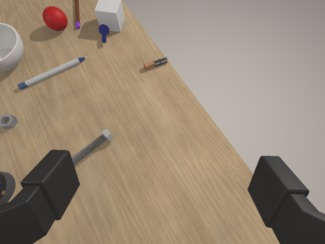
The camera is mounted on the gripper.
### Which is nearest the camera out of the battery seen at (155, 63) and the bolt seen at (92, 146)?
The bolt

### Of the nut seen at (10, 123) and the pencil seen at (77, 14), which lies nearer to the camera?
The nut

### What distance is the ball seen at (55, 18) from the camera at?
301 mm

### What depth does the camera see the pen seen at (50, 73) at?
287 mm

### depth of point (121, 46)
323 mm

